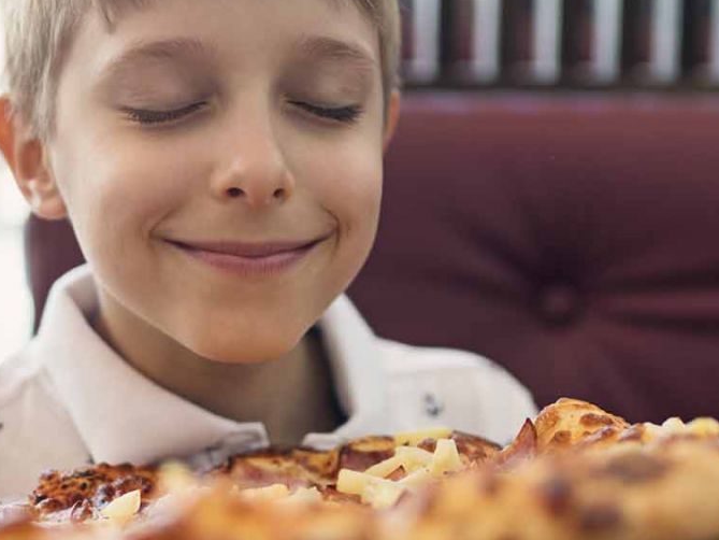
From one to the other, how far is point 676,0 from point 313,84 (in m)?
0.67

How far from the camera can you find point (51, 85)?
84cm

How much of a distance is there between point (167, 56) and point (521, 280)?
48 cm

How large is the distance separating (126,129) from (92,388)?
0.20 metres

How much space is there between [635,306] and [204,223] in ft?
1.63

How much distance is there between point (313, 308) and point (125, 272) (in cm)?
10

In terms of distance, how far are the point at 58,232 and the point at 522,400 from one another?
352 mm

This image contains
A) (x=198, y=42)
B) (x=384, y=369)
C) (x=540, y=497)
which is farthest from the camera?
(x=384, y=369)

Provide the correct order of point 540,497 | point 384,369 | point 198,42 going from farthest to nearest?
point 384,369 → point 198,42 → point 540,497

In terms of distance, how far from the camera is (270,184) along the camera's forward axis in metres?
0.72

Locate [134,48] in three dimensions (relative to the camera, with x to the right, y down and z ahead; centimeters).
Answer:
(-12, -12, 75)

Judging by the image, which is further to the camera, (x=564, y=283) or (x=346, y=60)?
(x=564, y=283)

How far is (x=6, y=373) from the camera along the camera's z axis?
3.07 feet

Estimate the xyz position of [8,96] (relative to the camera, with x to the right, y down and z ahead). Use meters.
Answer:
(-0.23, -0.11, 0.92)

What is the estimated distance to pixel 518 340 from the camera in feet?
3.76

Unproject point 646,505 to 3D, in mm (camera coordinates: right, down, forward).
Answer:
(86, 71, 457)

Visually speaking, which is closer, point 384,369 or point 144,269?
point 144,269

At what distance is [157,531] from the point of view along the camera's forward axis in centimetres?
44

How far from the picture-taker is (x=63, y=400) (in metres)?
0.90

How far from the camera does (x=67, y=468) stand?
88 centimetres

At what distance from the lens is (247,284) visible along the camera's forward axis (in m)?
0.76

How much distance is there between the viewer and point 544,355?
45.1 inches

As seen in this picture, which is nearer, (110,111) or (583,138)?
(110,111)
